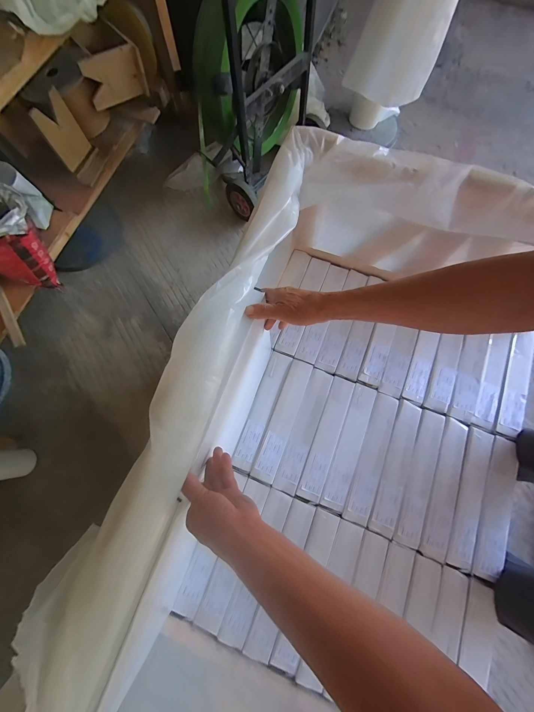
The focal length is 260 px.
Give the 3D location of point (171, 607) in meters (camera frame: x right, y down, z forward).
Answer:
(-0.215, 0.566, 0.594)

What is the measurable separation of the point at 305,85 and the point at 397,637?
180.5 cm

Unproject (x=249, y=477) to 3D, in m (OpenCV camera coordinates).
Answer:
(-0.042, 0.299, 0.649)

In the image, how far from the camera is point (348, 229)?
2.062 ft

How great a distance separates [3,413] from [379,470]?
1459 mm

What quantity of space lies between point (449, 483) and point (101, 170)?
182.8cm

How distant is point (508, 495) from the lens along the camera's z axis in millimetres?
644

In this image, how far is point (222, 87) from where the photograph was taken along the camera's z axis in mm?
946

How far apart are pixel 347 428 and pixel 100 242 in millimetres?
1511

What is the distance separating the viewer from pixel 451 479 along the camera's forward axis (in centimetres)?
64.8

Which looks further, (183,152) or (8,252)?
(183,152)

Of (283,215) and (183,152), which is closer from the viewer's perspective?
(283,215)

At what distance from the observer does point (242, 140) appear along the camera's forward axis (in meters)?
1.109

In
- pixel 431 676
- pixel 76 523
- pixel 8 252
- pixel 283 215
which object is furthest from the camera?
pixel 76 523

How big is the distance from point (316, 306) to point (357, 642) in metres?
0.356

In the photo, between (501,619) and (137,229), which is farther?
(137,229)

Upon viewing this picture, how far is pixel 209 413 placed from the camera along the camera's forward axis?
356mm

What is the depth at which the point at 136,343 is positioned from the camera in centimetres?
122.1

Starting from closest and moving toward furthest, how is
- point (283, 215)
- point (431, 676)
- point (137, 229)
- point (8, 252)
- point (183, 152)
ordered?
point (431, 676) → point (283, 215) → point (8, 252) → point (137, 229) → point (183, 152)

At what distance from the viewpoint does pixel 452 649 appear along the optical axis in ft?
1.821

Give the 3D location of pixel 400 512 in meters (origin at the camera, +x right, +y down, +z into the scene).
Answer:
(0.313, 0.366, 0.617)

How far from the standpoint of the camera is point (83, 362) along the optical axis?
1208 millimetres

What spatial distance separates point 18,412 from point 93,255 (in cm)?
81.5
